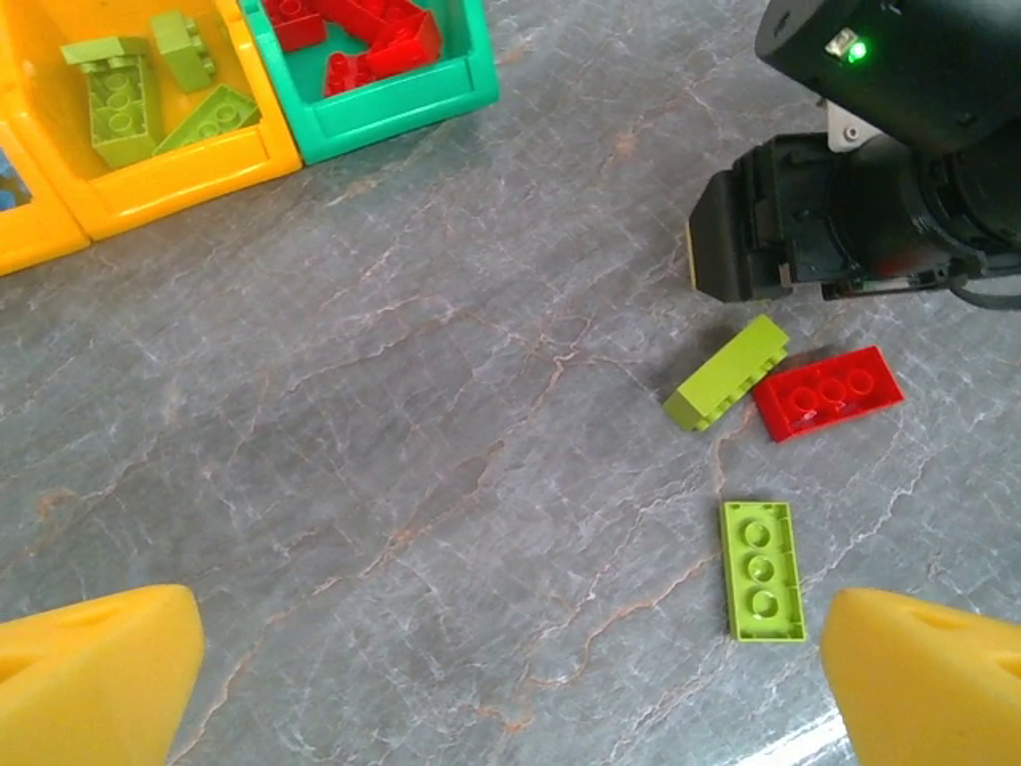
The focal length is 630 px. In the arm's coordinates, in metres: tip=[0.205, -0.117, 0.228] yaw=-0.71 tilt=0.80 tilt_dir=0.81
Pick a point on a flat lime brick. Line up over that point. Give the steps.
Flat lime brick: pixel (760, 568)
Going straight down, the gripper lands at: (495, 613)
Gap right in the picture ≈ 0.128 m
Gap up in the picture ≈ 0.019 m
Picture right, in the arm's axes = (cos(yaw), sin(yaw)) = (cos(-0.71), sin(-0.71)) = (0.758, -0.652)
Picture up, in the arm's axes = (-sin(yaw), cos(yaw)) = (0.652, 0.758)
Move = gap right · picture right + gap up · picture up = 0.128 · (0.758, -0.652) + 0.019 · (0.652, 0.758) = (0.109, -0.069) m
Target = tip + move = (0.205, -0.117) + (0.109, -0.069) = (0.314, -0.186) m
Distance to move = √(0.109² + (-0.069)²) = 0.129 m
Lined up already (within 0.02 m)? 0.129 ≥ 0.02, so no
